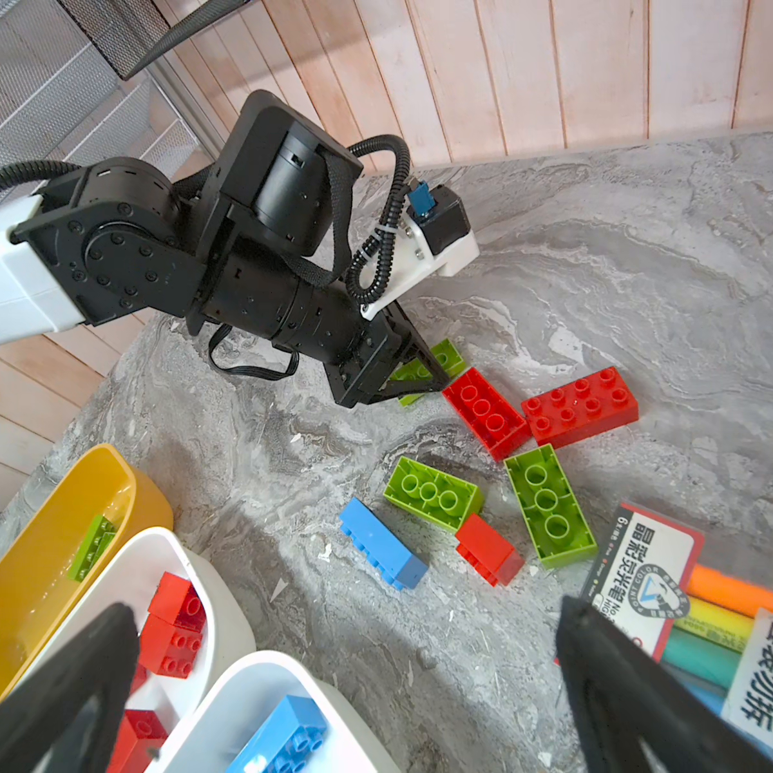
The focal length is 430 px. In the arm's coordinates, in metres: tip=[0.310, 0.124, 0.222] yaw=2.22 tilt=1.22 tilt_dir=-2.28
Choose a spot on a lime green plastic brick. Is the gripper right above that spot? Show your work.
Lime green plastic brick: at (554, 519)
Spot straight below the gripper: (529, 707)
Error right in the image ≈ 0.042 m
Error up in the image ≈ 0.084 m
Image right, in the arm's axes = (cos(yaw), sin(yaw)) = (cos(2.22), sin(2.22)) = (-0.605, 0.797)
Image up, in the arm's axes = (-sin(yaw), cos(yaw)) = (-0.797, -0.605)
Move = error right * image right + error up * image up = 0.042 * (-0.605, 0.797) + 0.084 * (-0.797, -0.605) = (-0.092, -0.017) m
Target = tip + move = (0.310, 0.124) + (-0.092, -0.017) = (0.218, 0.107) m
Distance to move = sqrt((-0.092)^2 + (-0.017)^2) = 0.094 m
Lined up (within 0.02 m)? 0.094 >= 0.02, so no
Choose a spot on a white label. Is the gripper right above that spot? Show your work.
White label: at (765, 696)
Spot straight below the gripper: (529, 707)
Error right in the image ≈ 0.101 m
Error up in the image ≈ -0.003 m
Image right, in the arm's axes = (cos(yaw), sin(yaw)) = (cos(2.22), sin(2.22)) = (-0.605, 0.797)
Image up, in the arm's axes = (-sin(yaw), cos(yaw)) = (-0.797, -0.605)
Move = error right * image right + error up * image up = 0.101 * (-0.605, 0.797) + (-0.003) * (-0.797, -0.605) = (-0.059, 0.082) m
Target = tip + move = (0.310, 0.124) + (-0.059, 0.082) = (0.251, 0.206) m
Distance to move = sqrt((-0.059)^2 + 0.082^2) = 0.101 m
Lined up (within 0.02 m)? 0.101 >= 0.02, so no
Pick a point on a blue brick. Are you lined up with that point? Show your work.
Blue brick: at (387, 554)
Spot straight below the gripper: (529, 707)
Error right in the image ≈ -0.065 m
Error up in the image ≈ 0.080 m
Image right, in the arm's axes = (cos(yaw), sin(yaw)) = (cos(2.22), sin(2.22)) = (-0.605, 0.797)
Image up, in the arm's axes = (-sin(yaw), cos(yaw)) = (-0.797, -0.605)
Move = error right * image right + error up * image up = -0.065 * (-0.605, 0.797) + 0.080 * (-0.797, -0.605) = (-0.024, -0.100) m
Target = tip + move = (0.310, 0.124) + (-0.024, -0.100) = (0.286, 0.024) m
Distance to move = sqrt((-0.024)^2 + (-0.100)^2) = 0.103 m
Lined up (within 0.02 m)? 0.103 >= 0.02, so no
